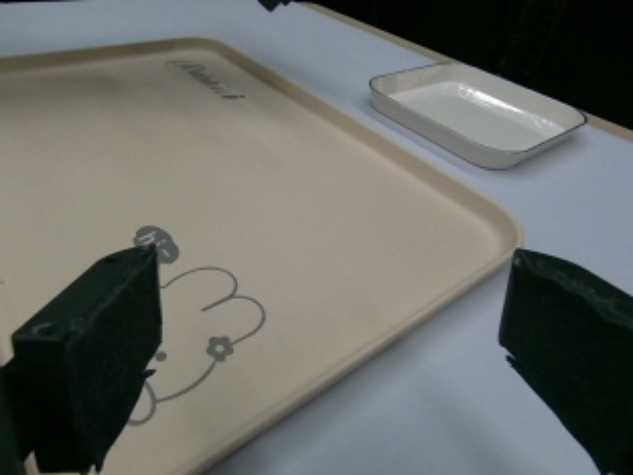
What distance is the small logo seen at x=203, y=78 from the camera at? The small logo seen at x=203, y=78 sits about 38.8cm away.
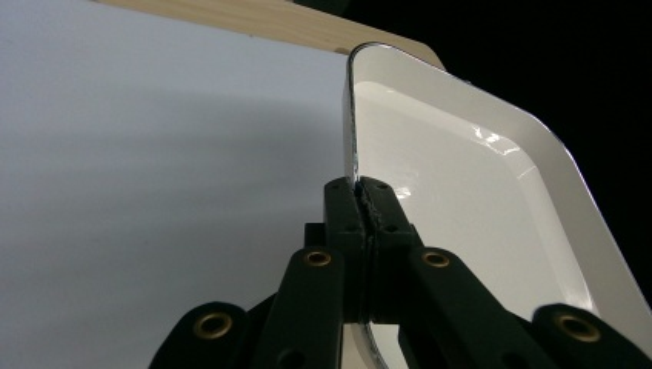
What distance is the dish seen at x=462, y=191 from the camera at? The dish seen at x=462, y=191 sits about 16.7cm away.
